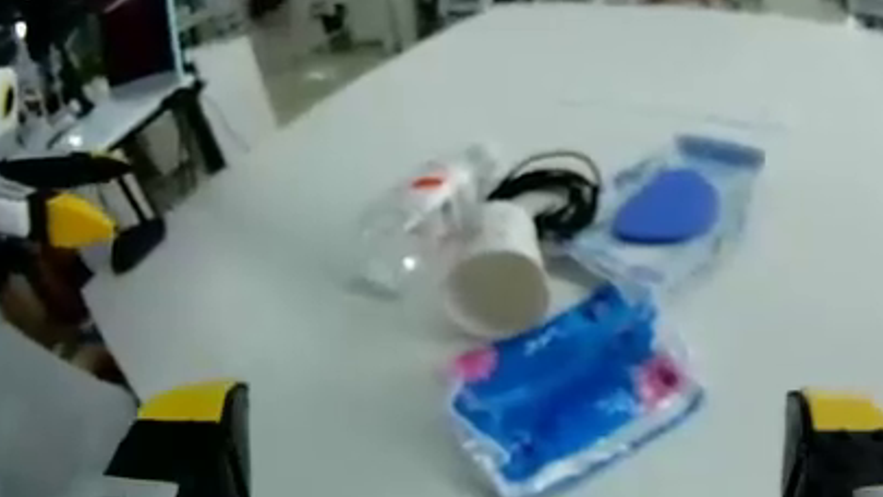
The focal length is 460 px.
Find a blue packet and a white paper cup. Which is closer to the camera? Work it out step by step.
Blue packet: pixel (581, 389), depth ≈ 23.8 cm
White paper cup: pixel (493, 284), depth ≈ 28.5 cm
Comparison: 23.8 < 28.5
Answer: blue packet
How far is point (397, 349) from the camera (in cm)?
30.4
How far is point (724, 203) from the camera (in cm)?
36.0
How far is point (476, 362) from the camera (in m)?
0.279
